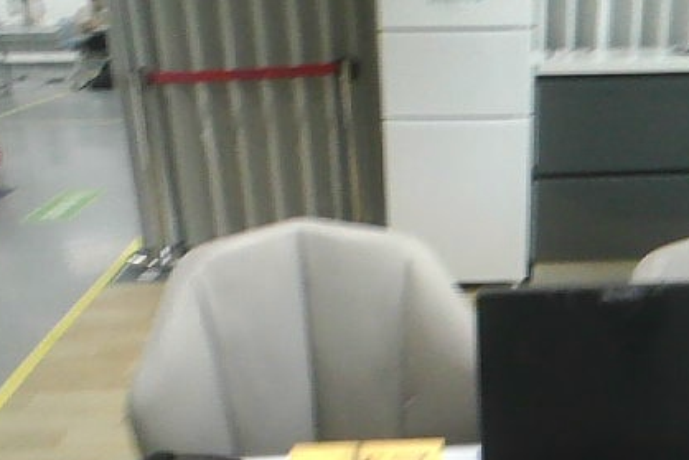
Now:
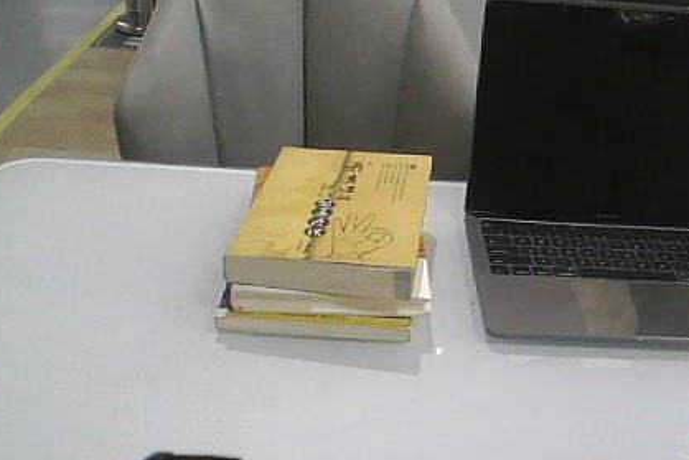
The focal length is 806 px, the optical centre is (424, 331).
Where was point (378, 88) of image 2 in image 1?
[382, 346]
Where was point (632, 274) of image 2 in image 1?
out of view
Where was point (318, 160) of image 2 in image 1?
[328, 458]
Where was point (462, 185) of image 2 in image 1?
[477, 450]
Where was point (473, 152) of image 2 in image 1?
[483, 430]
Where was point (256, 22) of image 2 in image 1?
[261, 300]
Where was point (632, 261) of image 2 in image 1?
out of view
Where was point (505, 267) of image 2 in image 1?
out of view
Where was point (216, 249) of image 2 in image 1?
out of view
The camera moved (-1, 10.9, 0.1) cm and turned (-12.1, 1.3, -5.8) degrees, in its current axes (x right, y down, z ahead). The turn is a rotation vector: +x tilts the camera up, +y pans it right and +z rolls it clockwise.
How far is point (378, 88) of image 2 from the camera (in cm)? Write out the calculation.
In image 1: (382, 346)
Lens distortion: small
Corrected for the turn = (382, 346) rotated by (12.1, -1.3, 5.8) degrees = (370, 169)
Disparity in y = 169 - 88 = 81 px
Pixels from centre = 169 - 331 = -162 px
Depth = (focal length * move down - pixels from centre * move ahead) / disparity = (806 * 10.9 - (-162) * 0.1) / 81 = (8785.4 - (-16.2)) / 81 = 8801.6 / 81 = 108.7 cm
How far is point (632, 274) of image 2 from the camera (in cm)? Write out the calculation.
In image 1: out of view, so can't triangulate
Estimated depth ≈ 74.3 cm
